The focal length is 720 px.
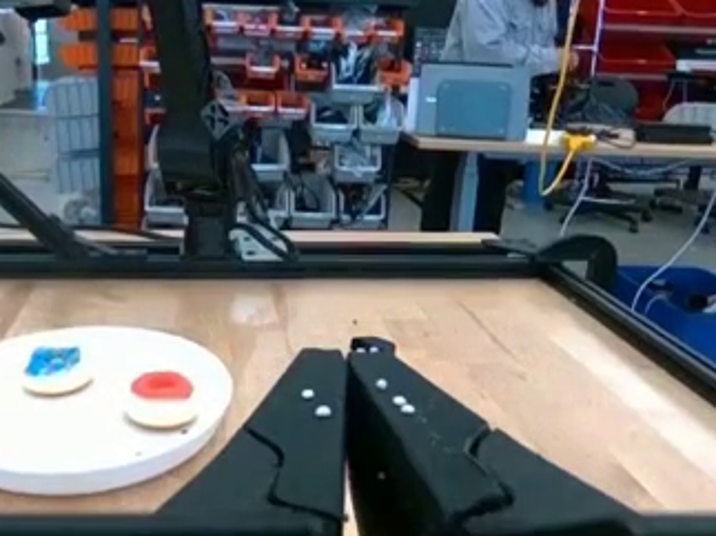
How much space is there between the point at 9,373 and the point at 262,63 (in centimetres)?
208.0

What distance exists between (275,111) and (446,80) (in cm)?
55.9

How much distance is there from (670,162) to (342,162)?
1.020 m

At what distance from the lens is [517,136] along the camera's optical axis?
2205 millimetres

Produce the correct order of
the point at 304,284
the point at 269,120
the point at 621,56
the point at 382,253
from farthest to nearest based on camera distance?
the point at 621,56
the point at 269,120
the point at 382,253
the point at 304,284

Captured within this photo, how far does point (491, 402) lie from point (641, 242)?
3.358 meters

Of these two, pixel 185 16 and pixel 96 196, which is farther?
pixel 96 196

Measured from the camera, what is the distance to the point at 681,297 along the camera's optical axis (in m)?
2.755

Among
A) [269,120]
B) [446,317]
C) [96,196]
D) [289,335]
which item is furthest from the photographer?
[96,196]

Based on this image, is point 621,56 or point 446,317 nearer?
point 446,317

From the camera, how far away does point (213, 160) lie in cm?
68.5

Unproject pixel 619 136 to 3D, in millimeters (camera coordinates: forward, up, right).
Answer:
(2446, 434, 845)

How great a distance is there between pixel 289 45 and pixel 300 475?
8.120 feet

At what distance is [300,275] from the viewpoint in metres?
0.762

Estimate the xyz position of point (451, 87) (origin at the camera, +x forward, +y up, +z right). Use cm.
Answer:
(213.8, 53.2, 26.6)

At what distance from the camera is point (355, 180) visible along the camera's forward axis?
2.343 metres

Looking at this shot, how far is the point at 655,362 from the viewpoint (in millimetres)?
615

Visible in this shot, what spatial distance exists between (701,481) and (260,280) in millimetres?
436

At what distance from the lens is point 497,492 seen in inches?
2.52

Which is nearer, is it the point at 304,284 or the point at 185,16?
the point at 185,16

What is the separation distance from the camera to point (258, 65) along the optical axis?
239.1cm

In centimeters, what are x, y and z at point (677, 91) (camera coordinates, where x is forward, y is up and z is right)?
(354.5, 83.6, 148.9)

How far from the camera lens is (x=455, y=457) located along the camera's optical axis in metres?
0.071
